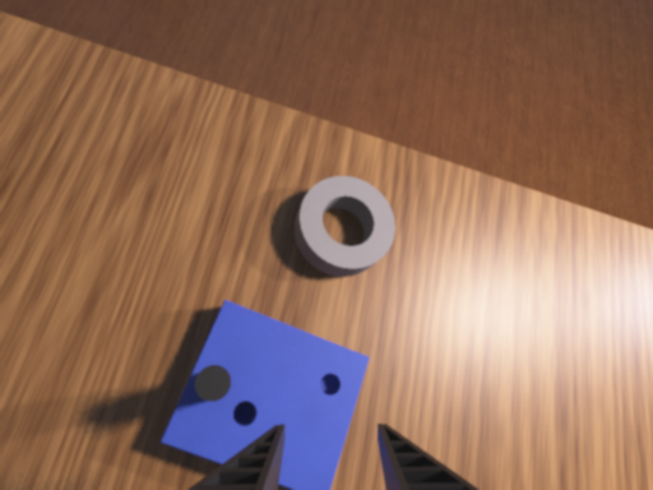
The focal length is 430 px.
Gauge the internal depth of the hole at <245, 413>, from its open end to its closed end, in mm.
16 mm
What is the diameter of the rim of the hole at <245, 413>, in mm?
11 mm
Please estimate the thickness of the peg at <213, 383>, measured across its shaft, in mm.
14 mm
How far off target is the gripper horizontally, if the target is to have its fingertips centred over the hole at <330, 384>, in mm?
28 mm
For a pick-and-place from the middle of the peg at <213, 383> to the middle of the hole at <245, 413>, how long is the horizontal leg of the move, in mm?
21 mm
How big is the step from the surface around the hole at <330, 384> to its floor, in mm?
8 mm
